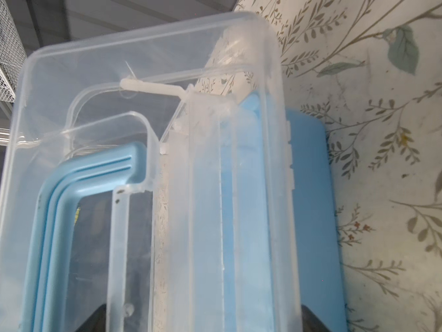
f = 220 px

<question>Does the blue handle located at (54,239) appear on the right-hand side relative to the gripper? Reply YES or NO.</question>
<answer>NO</answer>
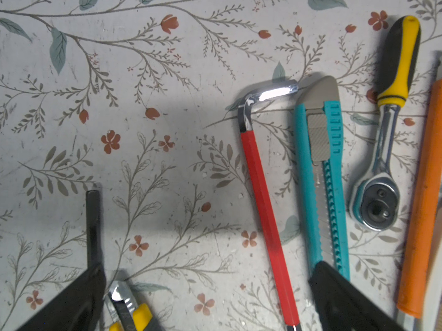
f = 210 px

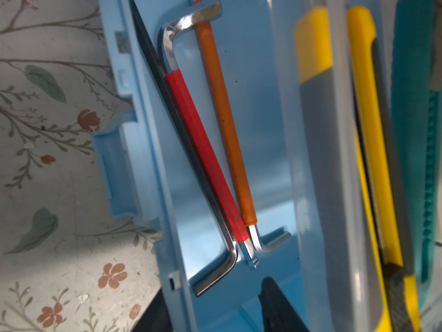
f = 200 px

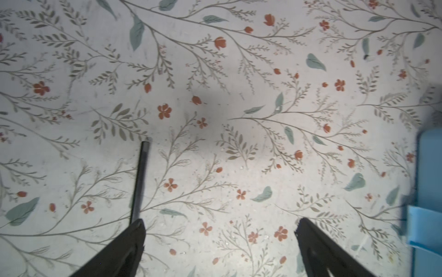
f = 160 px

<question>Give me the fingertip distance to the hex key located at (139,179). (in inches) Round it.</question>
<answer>5 inches</answer>
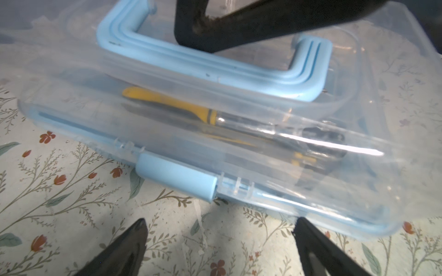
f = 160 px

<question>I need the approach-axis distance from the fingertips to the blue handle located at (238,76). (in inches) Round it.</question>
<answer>1 inch</answer>
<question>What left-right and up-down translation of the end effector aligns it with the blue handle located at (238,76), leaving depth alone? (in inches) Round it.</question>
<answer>Right: 0 inches, up: 3 inches</answer>
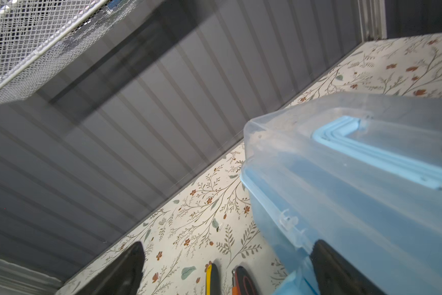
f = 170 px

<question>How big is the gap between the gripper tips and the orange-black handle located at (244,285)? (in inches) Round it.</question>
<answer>6 inches</answer>
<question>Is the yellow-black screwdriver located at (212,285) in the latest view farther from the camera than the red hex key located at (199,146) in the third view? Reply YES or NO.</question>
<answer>YES</answer>
